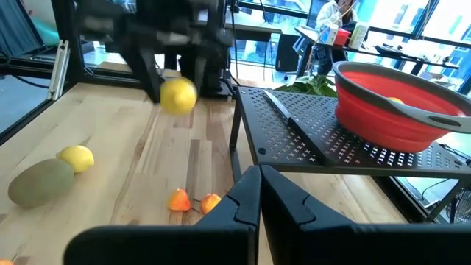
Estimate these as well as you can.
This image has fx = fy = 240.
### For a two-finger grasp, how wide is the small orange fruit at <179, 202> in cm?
around 3 cm

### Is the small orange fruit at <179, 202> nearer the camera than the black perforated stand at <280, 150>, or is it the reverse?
the black perforated stand

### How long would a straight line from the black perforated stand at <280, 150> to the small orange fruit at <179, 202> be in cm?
around 17 cm

